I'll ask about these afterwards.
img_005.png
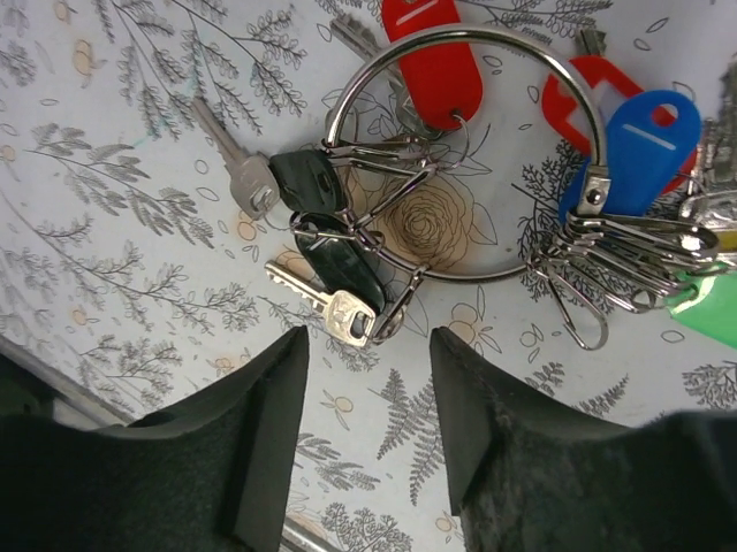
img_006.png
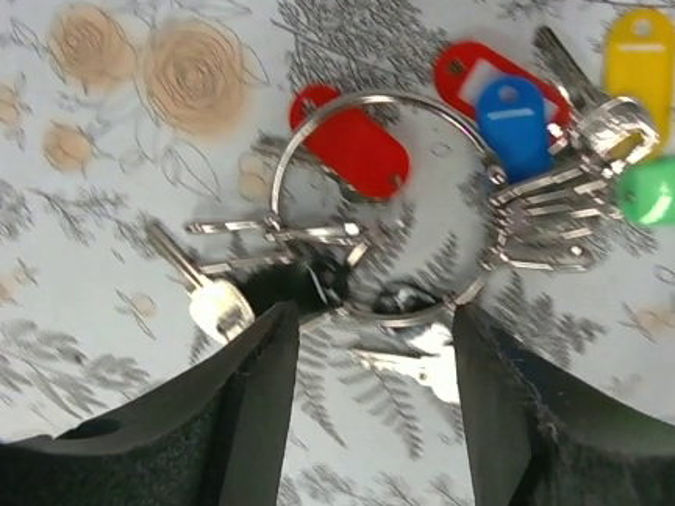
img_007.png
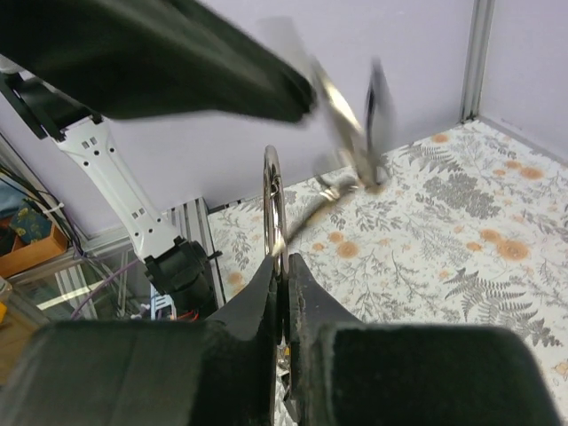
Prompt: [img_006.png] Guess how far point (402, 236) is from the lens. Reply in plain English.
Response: Point (402, 236) is at a depth of 22.0 cm.

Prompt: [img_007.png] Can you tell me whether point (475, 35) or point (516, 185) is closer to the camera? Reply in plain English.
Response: Between point (475, 35) and point (516, 185), the one that comes first in depth is point (516, 185).

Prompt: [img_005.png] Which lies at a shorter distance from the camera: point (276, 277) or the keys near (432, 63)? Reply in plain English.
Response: For point (276, 277) versus the keys near (432, 63), closer to the camera is the keys near (432, 63).

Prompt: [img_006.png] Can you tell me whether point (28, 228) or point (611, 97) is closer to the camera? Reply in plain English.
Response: From the camera's viewpoint, the closer of point (28, 228) and point (611, 97) is point (611, 97).

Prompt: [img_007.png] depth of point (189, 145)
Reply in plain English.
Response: The range from the camera to point (189, 145) is 76.6 cm.

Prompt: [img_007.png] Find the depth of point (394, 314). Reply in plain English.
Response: The camera sees point (394, 314) at a depth of 51.5 cm.

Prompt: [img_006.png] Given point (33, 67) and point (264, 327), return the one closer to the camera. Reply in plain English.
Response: Between point (33, 67) and point (264, 327), the one closer to the camera is point (264, 327).

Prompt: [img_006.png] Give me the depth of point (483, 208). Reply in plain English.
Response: Along the camera's viewing axis, point (483, 208) is 21.2 cm out.

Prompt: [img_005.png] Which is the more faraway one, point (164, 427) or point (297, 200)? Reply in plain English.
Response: Out of point (164, 427) and point (297, 200), the one further from the camera is point (297, 200).

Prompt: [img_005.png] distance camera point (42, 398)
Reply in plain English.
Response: Point (42, 398) lies at roughly 28.0 cm from the camera.

